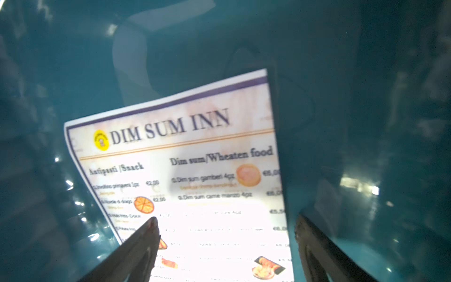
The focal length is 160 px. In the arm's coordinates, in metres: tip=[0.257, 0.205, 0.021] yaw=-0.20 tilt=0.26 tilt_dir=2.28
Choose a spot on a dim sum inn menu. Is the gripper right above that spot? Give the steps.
Dim sum inn menu: pixel (176, 158)
Where the gripper would land: (229, 218)
Error right in the image ~ -0.031 m
Error up in the image ~ 0.038 m
Image right, in the arm's axes = (cos(yaw), sin(yaw)) = (cos(-0.20), sin(-0.20)) = (0.980, -0.199)
Image up, in the arm's axes = (-sin(yaw), cos(yaw)) = (0.199, 0.980)
Move = error right * image right + error up * image up = -0.031 * (0.980, -0.199) + 0.038 * (0.199, 0.980) = (-0.023, 0.043) m
New position = tip + move = (0.257, 0.205) + (-0.023, 0.043) = (0.234, 0.248) m
Length of the move = sqrt((-0.023)**2 + 0.043**2) = 0.049 m
Lined up (within 0.02 m)? 0.049 >= 0.02, so no
